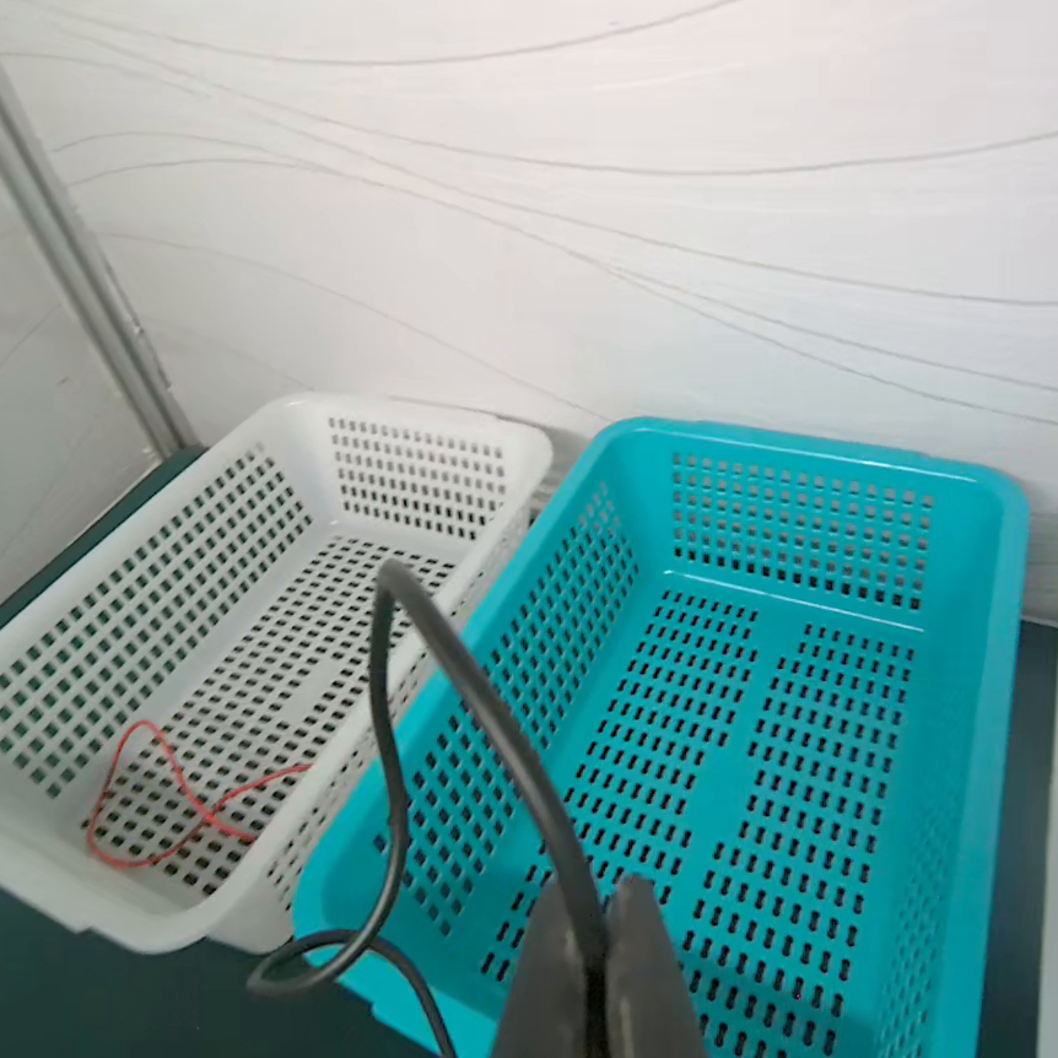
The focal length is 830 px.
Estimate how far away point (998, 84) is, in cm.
37.3
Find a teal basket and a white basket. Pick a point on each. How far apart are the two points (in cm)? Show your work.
Teal basket: at (746, 621), depth ≈ 54.7 cm
White basket: at (199, 631), depth ≈ 59.8 cm
Offset across the image ≈ 38.7 cm
Depth offset = 59.8 − 54.7 = 5.1 cm
Straight-line distance = √(offset across the image² + depth offset²) = √(38.7² + 5.1²) = 39.0 cm
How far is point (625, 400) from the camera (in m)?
0.578
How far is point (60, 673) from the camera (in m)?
0.519
